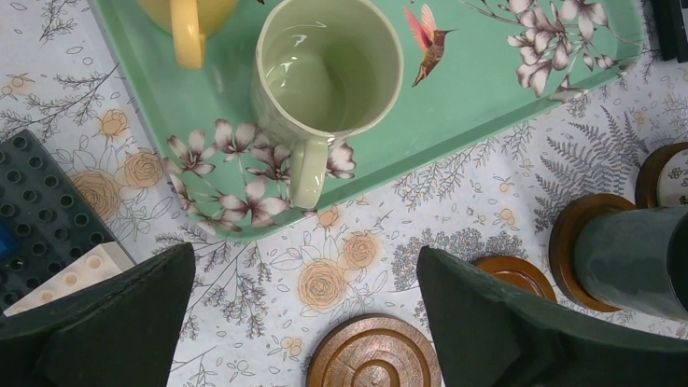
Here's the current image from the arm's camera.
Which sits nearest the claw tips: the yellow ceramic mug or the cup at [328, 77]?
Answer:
The yellow ceramic mug.
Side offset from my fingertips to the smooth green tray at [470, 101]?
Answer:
14.1 centimetres to the right.
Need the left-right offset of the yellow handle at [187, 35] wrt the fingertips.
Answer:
6.3 centimetres to the left.
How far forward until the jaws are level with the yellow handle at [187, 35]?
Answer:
12.2 centimetres.
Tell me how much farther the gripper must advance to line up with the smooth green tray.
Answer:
21.4 centimetres.
